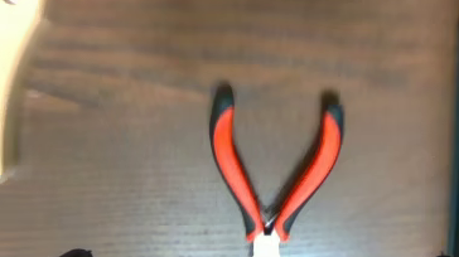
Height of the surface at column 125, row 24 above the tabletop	0.00 meters
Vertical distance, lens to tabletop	0.23 meters
